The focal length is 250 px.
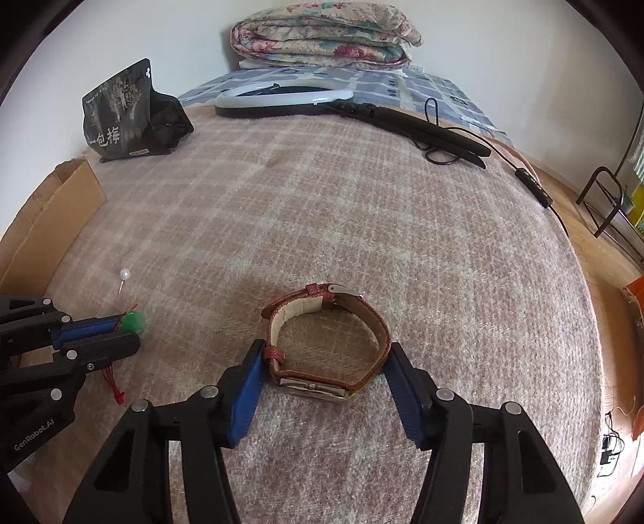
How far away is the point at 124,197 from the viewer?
0.667 ft

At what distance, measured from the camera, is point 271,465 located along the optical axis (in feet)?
0.304

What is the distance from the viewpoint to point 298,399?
4.41 inches

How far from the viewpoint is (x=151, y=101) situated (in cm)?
19.1

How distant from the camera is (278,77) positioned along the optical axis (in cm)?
55.2

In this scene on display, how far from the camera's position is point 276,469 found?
0.300 feet

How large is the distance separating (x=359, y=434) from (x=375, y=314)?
6.0 centimetres

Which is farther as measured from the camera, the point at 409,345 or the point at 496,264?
the point at 496,264

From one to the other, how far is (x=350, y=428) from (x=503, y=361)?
0.102m

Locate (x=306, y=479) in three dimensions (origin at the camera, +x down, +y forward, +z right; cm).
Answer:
(9.4, 8.9, -0.8)

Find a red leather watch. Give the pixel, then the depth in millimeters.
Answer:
(327, 343), 128 millimeters

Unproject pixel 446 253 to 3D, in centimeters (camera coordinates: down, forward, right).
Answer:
(-1.9, 16.3, 8.9)

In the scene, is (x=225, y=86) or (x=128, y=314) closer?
(x=128, y=314)

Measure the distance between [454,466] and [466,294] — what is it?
124mm

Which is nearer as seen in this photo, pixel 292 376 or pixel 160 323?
pixel 292 376

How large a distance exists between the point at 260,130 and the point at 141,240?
0.676ft

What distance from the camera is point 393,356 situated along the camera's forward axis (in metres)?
0.105

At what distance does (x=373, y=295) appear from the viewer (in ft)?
0.473
